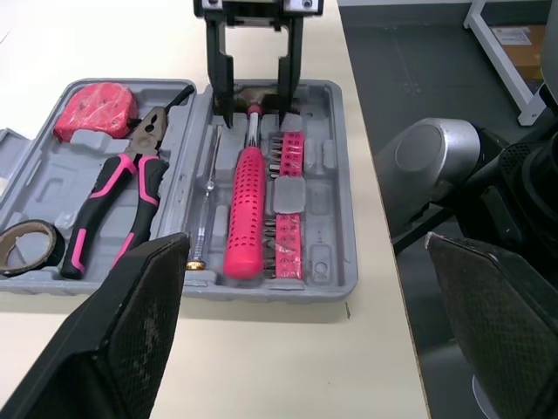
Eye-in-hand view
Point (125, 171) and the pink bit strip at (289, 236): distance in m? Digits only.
0.132
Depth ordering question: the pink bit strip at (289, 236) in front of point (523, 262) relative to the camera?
no
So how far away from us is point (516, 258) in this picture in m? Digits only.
0.072
